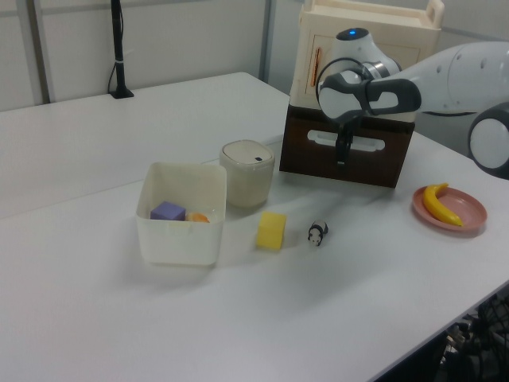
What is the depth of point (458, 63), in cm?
74.5
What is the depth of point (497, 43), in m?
0.719
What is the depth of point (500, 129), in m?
0.629
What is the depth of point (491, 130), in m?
0.640
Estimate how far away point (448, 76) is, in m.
0.758
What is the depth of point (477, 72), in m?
0.712
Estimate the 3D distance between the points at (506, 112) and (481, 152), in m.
0.059
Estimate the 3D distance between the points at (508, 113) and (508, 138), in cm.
3.4
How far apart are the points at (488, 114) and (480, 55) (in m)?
0.116
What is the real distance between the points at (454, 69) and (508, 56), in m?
0.083
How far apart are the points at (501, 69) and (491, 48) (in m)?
0.049
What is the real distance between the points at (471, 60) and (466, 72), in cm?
1.8
